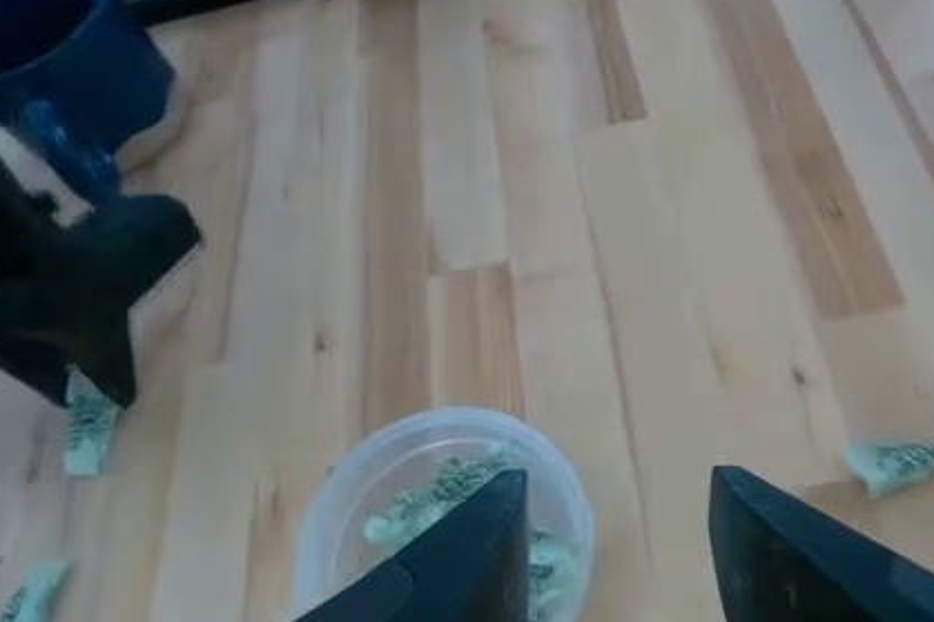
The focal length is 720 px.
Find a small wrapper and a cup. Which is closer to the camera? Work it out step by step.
Small wrapper: at (890, 464), depth ≈ 28.0 cm
Cup: at (56, 65), depth ≈ 39.2 cm
Compare the depths: 28.0 < 39.2
Answer: small wrapper
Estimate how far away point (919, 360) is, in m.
0.31
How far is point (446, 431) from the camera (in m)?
0.28
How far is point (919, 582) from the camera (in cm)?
6.9
